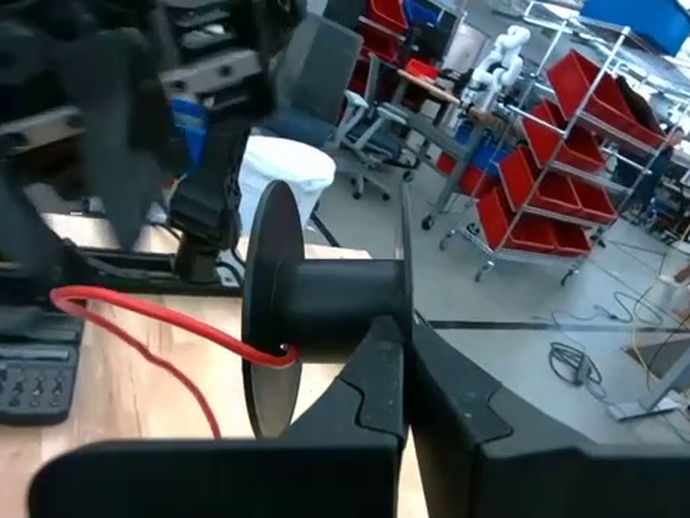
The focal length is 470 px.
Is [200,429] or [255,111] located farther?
[200,429]

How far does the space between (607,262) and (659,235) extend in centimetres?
79.9

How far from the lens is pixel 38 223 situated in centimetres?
14.8

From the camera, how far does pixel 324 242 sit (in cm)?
284.2

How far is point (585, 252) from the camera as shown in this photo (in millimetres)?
3518

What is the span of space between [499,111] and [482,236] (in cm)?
94.7

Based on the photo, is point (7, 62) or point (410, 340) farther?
point (7, 62)

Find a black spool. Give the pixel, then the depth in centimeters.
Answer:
(315,311), 11.9 centimeters

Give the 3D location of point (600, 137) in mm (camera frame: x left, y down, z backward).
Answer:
(-1724, -819, -3067)

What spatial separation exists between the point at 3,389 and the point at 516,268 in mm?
3714

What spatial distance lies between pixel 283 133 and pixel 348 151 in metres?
1.412

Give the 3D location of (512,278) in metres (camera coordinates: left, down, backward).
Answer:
(-1.277, 0.148, -3.493)

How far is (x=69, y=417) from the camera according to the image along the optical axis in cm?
43.5

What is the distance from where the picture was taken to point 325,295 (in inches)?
4.71

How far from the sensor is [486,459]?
2.18 inches

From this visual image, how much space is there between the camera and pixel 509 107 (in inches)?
131.12

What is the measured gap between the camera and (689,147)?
14.813 ft

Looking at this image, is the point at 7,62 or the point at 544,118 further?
the point at 544,118
